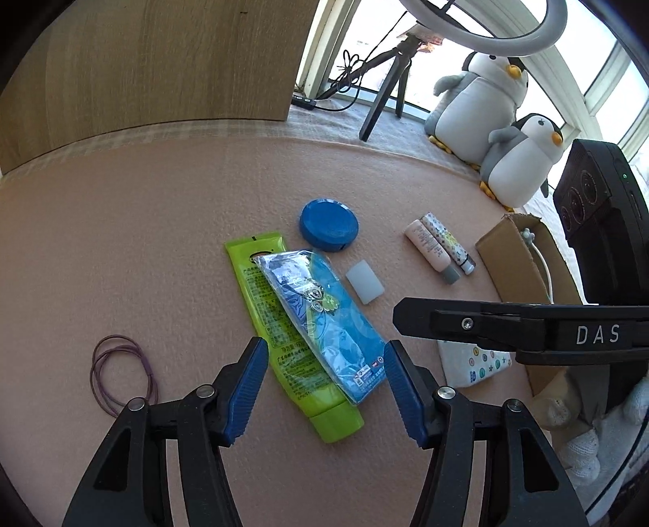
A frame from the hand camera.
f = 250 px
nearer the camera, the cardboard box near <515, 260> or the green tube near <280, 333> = the green tube
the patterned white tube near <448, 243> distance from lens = 24.8 cm
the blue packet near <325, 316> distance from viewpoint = 15.6 cm
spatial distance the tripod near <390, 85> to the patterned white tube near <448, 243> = 24.7 cm
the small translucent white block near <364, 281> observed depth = 18.9 cm
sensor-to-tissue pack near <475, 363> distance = 16.3 cm
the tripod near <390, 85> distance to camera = 27.6 cm
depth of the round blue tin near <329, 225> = 20.1 cm
